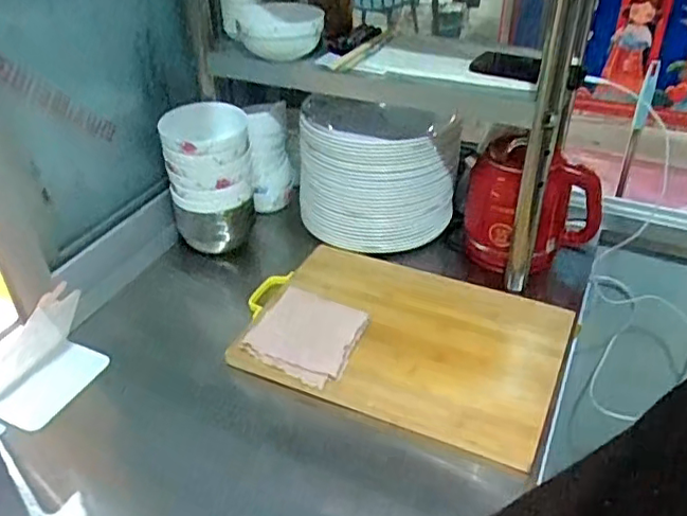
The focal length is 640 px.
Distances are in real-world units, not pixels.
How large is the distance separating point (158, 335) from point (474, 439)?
83.3cm

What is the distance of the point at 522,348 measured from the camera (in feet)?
3.002

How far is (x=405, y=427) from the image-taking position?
821mm

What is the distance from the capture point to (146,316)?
1365mm

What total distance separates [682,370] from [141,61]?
118.5 centimetres

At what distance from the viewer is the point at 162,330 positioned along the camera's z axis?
1.389m

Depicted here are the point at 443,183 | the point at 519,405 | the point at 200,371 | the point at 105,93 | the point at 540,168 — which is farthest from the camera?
the point at 200,371

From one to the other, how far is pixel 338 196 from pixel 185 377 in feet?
2.009

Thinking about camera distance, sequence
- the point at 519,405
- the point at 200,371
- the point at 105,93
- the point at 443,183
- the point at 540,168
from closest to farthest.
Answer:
the point at 519,405 < the point at 540,168 < the point at 105,93 < the point at 443,183 < the point at 200,371

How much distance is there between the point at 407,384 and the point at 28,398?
535 millimetres

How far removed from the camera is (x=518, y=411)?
0.806m

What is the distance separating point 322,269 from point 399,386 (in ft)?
0.997

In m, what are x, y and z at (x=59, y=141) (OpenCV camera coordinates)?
(-0.480, -0.197, 1.075)

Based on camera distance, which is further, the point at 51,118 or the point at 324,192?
the point at 324,192

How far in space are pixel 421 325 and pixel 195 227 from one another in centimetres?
48.6

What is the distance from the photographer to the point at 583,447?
131.9 centimetres

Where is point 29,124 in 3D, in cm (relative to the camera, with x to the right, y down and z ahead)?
(-52.0, -22.1, 105.0)

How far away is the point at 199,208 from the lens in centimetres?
116.5

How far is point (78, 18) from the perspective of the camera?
1.017 metres

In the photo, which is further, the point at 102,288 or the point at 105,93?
the point at 102,288

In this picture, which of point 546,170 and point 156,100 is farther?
point 156,100

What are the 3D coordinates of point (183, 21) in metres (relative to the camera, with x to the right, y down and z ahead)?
(-0.282, -0.416, 1.119)

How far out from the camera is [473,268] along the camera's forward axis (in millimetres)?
1119
